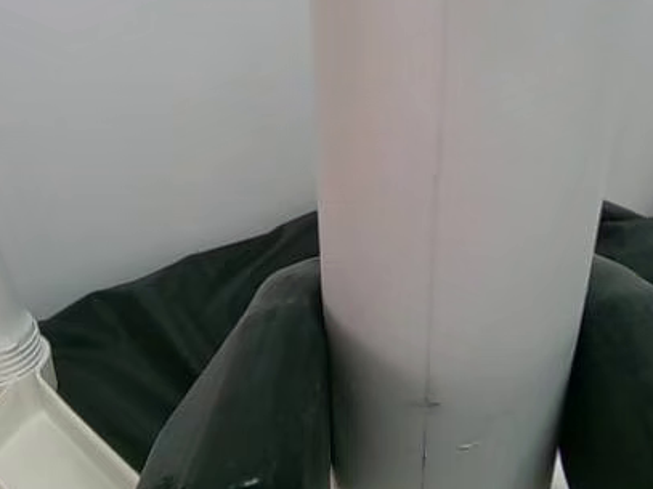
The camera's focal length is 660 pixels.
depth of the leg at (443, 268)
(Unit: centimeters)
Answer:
6.4
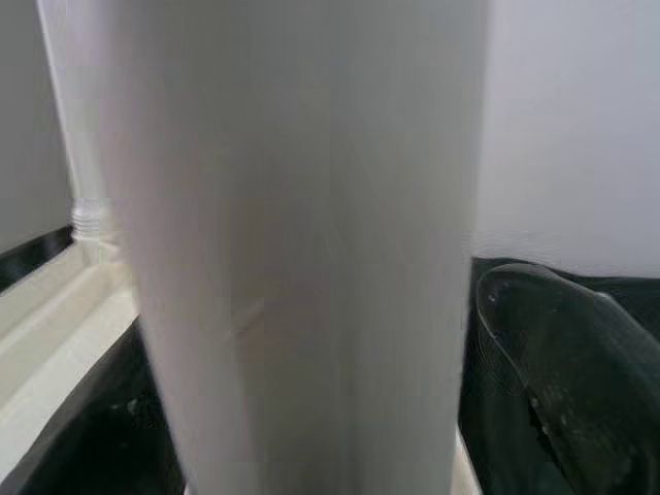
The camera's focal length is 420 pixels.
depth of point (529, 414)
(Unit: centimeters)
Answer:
8.0
